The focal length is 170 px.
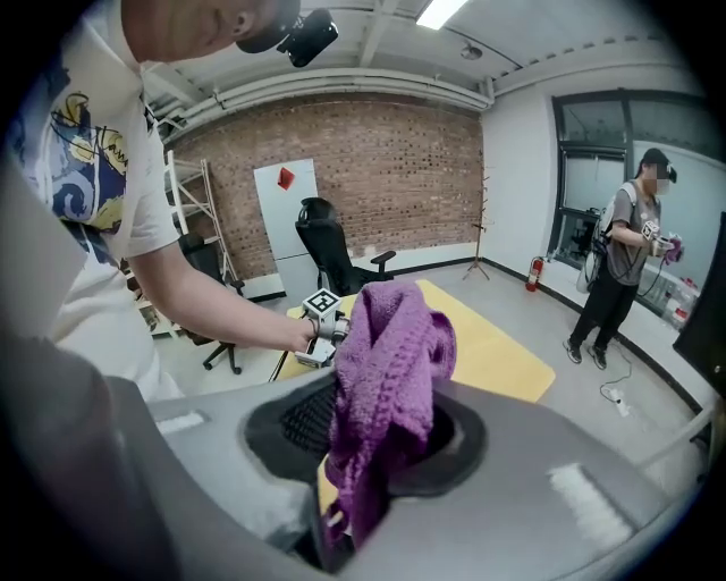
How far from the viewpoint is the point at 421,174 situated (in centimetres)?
197.0

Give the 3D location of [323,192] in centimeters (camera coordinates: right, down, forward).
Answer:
(-53.0, -114.5, 184.4)

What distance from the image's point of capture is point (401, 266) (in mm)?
2477

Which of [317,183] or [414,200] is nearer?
[317,183]

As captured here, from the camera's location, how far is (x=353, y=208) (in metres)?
2.006

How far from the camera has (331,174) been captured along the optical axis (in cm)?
176.8

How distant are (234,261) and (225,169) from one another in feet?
3.697

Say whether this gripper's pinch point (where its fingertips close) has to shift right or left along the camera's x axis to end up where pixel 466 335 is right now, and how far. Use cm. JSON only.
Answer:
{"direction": "right", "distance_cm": 27.9}

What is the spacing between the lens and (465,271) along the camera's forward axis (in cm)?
239.9

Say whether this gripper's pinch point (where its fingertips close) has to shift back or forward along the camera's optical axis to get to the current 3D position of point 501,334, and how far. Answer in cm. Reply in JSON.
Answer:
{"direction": "forward", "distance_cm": 31.1}

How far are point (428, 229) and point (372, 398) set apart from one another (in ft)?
8.455

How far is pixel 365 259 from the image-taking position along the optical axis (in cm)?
233.6

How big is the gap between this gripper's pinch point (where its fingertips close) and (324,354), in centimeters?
22.4

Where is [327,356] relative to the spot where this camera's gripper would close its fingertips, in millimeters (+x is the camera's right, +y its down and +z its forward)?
(-71, 74, 200)

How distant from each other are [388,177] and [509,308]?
207.6 centimetres

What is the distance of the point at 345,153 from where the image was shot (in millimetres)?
1696

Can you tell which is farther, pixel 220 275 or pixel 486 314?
pixel 486 314

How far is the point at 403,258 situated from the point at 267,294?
6.454ft

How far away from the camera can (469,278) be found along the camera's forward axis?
221.7 cm

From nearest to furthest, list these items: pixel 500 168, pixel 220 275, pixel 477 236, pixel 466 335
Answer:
pixel 466 335
pixel 220 275
pixel 500 168
pixel 477 236

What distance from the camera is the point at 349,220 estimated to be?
206.8 centimetres

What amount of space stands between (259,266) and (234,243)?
16.83 inches

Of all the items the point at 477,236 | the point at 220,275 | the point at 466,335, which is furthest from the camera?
the point at 477,236

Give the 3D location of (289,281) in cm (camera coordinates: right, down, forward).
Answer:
(-78.3, -7.4, 162.0)

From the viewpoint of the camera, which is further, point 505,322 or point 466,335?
point 505,322

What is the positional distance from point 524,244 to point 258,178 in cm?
310.2

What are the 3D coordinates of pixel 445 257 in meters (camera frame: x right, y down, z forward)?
(1.207, -0.512, 2.575)
